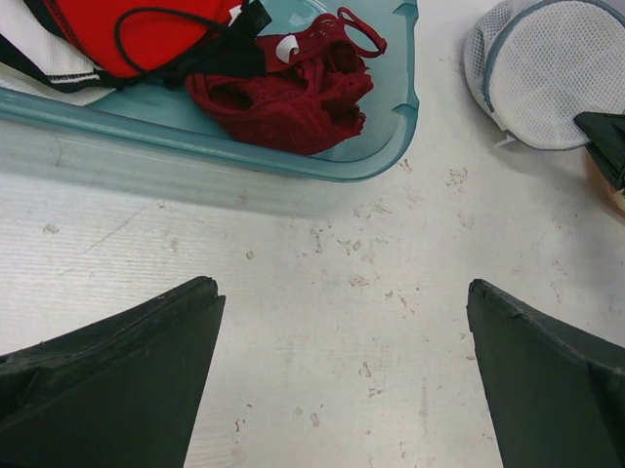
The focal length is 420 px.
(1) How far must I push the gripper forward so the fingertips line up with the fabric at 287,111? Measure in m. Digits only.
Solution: 0.16
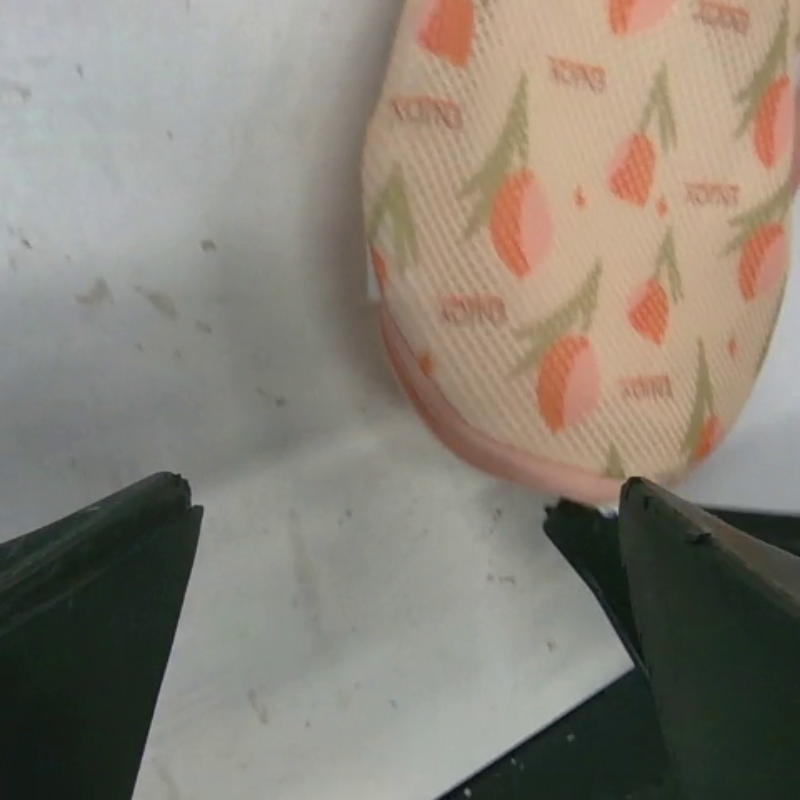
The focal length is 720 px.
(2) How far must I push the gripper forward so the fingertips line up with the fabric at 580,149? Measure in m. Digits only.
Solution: 0.10
